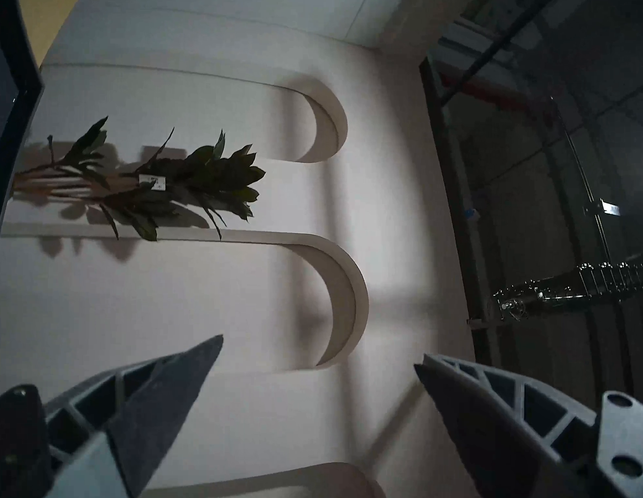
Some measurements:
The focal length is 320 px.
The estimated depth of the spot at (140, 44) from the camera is 2.01 metres.
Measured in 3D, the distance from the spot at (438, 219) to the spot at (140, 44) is 2.55 metres.
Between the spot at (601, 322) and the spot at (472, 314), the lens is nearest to the spot at (472, 314).
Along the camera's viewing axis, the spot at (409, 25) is 2.54 metres out.
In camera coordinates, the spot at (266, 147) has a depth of 2.33 metres.
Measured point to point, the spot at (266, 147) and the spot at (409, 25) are 1.65 metres apart.
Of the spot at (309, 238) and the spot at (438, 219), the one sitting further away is the spot at (438, 219).
